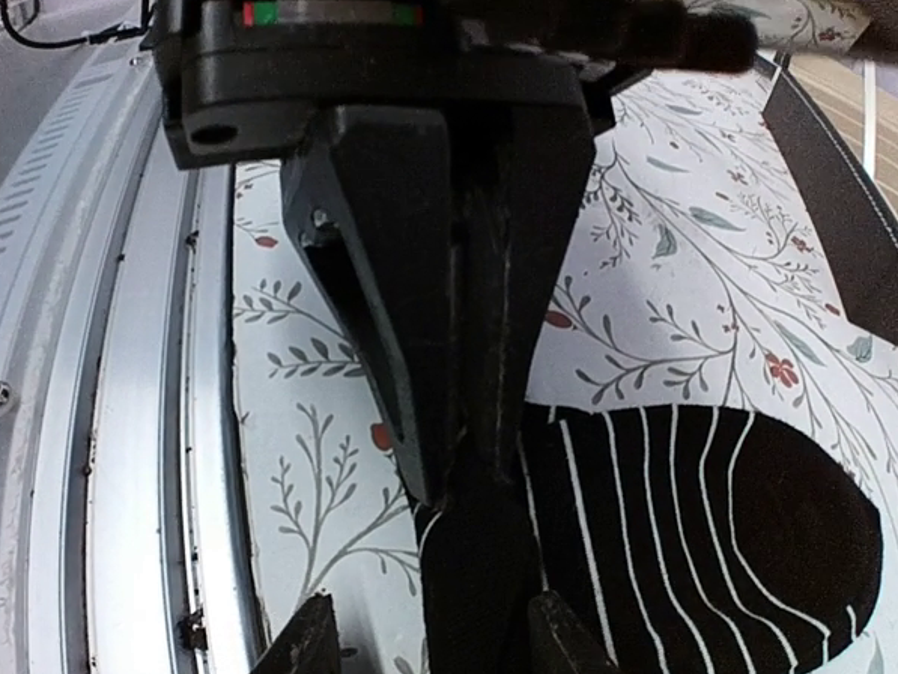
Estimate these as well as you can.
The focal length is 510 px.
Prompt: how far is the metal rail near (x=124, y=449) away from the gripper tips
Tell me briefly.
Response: roughly 0.092 m

